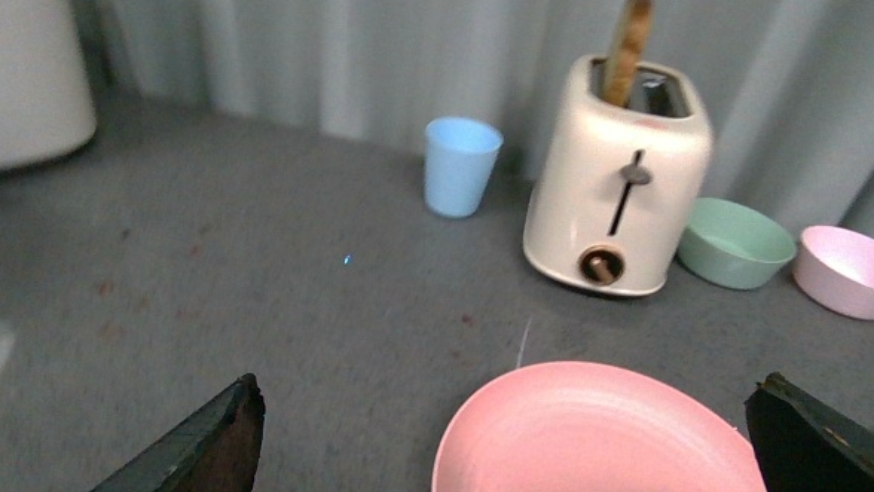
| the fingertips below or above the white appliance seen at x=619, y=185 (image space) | below |
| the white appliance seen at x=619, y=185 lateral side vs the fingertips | right |
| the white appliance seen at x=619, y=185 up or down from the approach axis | down |
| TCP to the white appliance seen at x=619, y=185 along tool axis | 37.1 cm |
